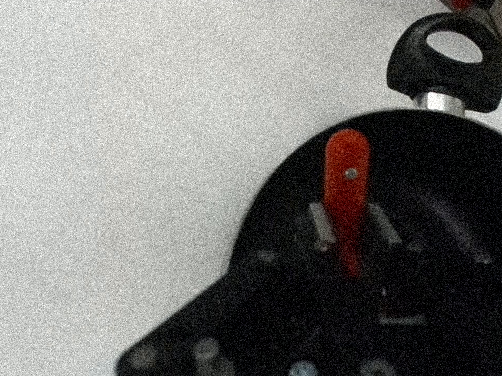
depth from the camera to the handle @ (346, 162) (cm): 15
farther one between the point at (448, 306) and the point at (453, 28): point at (453, 28)
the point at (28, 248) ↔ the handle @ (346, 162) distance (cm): 25
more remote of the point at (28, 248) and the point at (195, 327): point at (28, 248)
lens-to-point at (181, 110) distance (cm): 33
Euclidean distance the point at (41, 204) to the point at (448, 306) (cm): 30
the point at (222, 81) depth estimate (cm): 34
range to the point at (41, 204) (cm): 30
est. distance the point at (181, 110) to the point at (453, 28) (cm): 22
